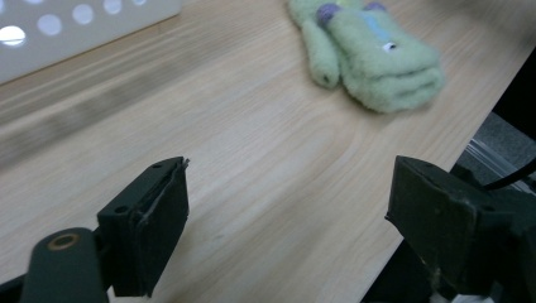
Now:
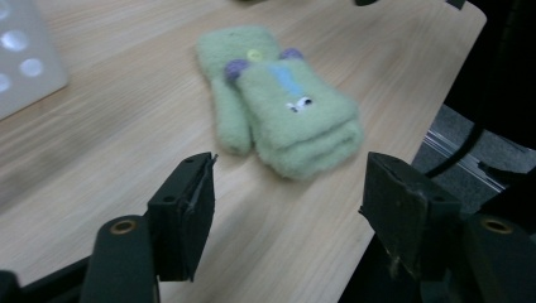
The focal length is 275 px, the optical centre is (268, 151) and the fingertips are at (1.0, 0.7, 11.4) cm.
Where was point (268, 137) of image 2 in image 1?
[362, 67]
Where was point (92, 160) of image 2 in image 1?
[203, 74]
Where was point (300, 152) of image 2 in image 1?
[390, 83]
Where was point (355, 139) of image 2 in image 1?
[437, 84]
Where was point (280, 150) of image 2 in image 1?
[372, 79]
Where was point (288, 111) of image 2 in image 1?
[378, 50]
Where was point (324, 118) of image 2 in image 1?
[411, 58]
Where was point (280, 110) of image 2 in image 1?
[371, 47]
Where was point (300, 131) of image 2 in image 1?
[392, 65]
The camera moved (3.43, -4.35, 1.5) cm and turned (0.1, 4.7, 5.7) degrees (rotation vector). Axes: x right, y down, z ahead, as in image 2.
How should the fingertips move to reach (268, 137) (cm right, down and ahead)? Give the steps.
Match in image 1: (362, 67)
Lens distortion: small
Without the rotation = (362, 67) rotated by (-0.1, -4.7, -5.7) degrees = (329, 62)
Disparity in y = 62 - 137 = -75 px
Pixels from centre = 62 - 151 = -89 px
Depth = (focal length * move down - pixels from centre * move ahead) / disparity = (275 * (-4.35) - (-89) * 1.5) / (-75) = (-1196.25 - (-133.5)) / (-75) = -1062.75 / (-75) = 14.2 cm
Right of the camera = (x - centre x) * depth / focal length = (268 - 268) * 14.2 / 275 = 0.0 cm
Down from the camera = (y - centre y) * depth / focal length = (137 - 151) * 14.2 / 275 = -0.7 cm
From the fingertips = (right, down, depth) - fingertips = (0.0, -0.7, 14.2) - (1.0, 0.7, 11.4) = (-1.0, -1.4, 2.8) cm
Is that point where the fingertips would close? no
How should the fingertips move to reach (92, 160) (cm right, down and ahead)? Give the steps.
Match in image 1: (203, 74)
Lens distortion: small
Without the rotation = (203, 74) rotated by (-0.1, -4.7, -5.7) degrees = (171, 81)
Disparity in x = 171 - 92 = 79 px
Pixels from centre = 171 - 268 = -97 px
Depth = (focal length * move right - pixels from centre * move ahead) / disparity = (275 * 3.43 - (-97) * 1.5) / 79 = (943.25 - (-145.5)) / 79 = 1088.75 / 79 = 13.8 cm
Right of the camera = (x - centre x) * depth / focal length = (92 - 268) * 13.8 / 275 = -8.8 cm
Down from the camera = (y - centre y) * depth / focal length = (160 - 151) * 13.8 / 275 = 0.5 cm
From the fingertips = (right, down, depth) - fingertips = (-8.8, 0.5, 13.8) - (1.0, 0.7, 11.4) = (-9.8, -0.2, 2.4) cm
Is that point where the fingertips would close? no
